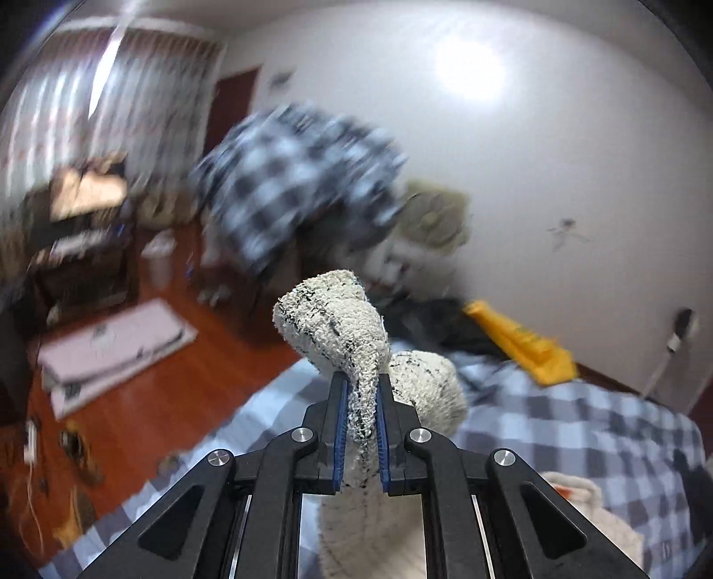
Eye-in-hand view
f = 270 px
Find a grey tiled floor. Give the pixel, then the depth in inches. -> Not visible.
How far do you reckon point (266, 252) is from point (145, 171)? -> 116.2 inches.
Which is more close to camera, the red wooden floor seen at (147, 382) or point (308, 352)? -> Point (308, 352).
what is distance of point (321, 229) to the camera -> 46.9 inches.
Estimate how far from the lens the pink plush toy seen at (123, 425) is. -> Can't see any pink plush toy.
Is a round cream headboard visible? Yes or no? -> No.
